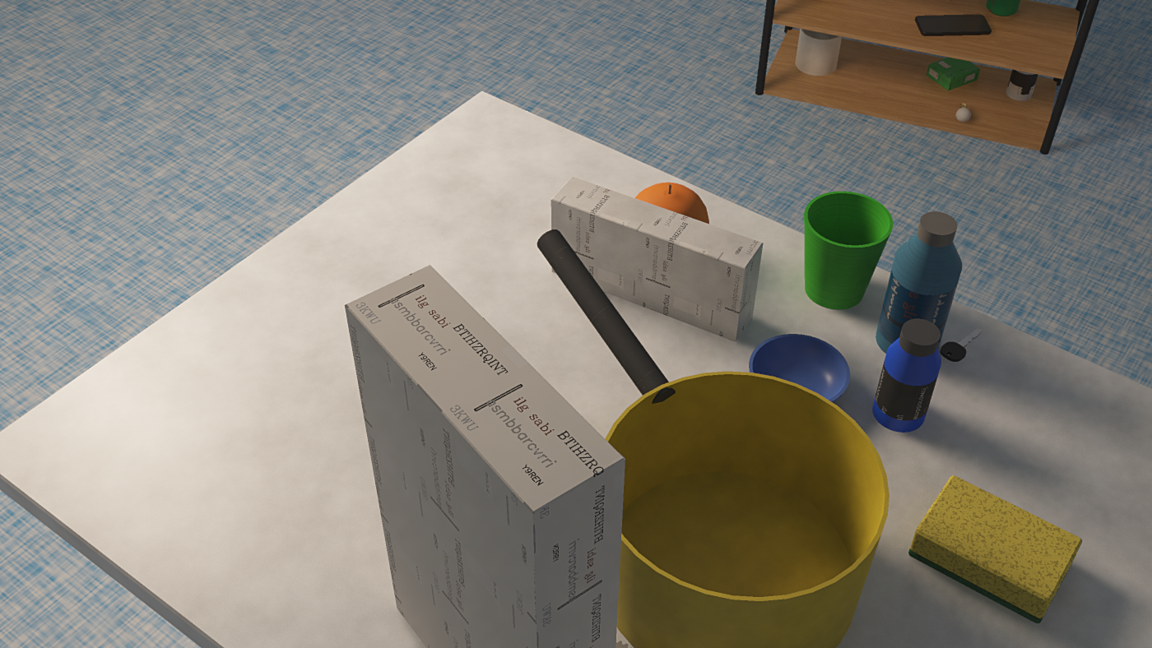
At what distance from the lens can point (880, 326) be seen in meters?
1.10

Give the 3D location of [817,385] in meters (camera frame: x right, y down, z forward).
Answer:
(0.207, 0.053, 1.076)

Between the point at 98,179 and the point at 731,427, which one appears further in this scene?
the point at 98,179

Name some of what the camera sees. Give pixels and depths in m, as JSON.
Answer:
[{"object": "bottle", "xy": [908, 377], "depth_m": 0.999}, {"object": "pot", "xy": [733, 499], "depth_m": 0.988}]

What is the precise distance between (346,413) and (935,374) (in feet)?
1.59

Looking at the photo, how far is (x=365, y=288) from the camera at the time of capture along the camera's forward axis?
116.7 centimetres

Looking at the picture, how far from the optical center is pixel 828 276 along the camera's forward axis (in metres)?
1.12

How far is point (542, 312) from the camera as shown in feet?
3.76

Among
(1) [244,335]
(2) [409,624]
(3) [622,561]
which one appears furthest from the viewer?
(1) [244,335]

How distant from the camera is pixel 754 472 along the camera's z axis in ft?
3.29

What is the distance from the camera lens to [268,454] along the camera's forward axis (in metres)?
1.02

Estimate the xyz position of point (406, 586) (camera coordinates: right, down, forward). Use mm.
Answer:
(-117, 182, 867)

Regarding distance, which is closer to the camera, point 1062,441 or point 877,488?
point 877,488

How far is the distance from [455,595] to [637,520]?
0.765 feet

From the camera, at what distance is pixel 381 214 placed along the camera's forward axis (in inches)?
48.98

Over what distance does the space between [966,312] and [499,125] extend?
0.53m

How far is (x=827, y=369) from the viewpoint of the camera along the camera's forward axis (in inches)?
42.59

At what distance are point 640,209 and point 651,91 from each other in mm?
1607
